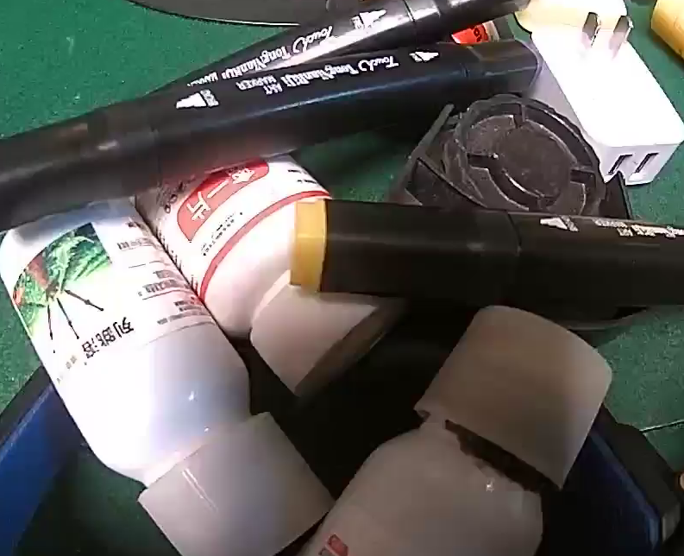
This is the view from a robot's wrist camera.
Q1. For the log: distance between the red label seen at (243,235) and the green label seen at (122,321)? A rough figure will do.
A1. ~3 centimetres

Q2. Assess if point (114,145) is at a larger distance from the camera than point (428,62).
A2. no

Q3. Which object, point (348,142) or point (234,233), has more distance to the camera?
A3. point (348,142)

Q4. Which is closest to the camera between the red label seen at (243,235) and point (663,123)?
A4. the red label seen at (243,235)

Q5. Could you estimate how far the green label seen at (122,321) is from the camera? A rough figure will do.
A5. ~9 centimetres

